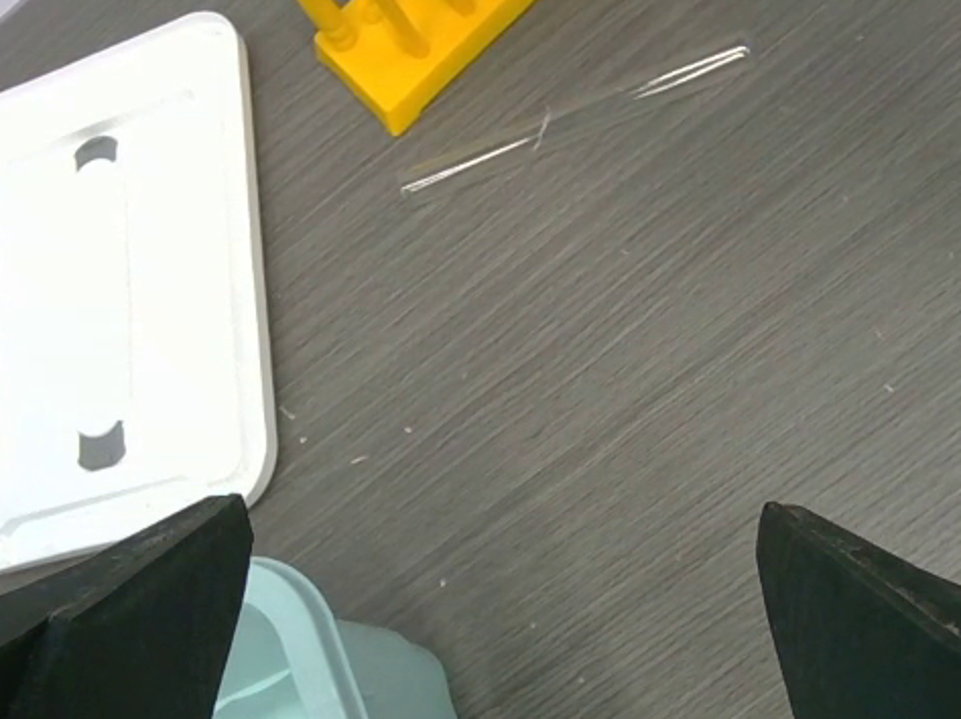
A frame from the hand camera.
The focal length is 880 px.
Prompt: Of the two upright gridlines in a rule-of-thirds overlay, which one, right or left, is more distant from the white lid?
Response: Right.

Prompt: With the gripper at the image centre, which of its sides is less likely to bump the white lid, left or right?
Response: Right.

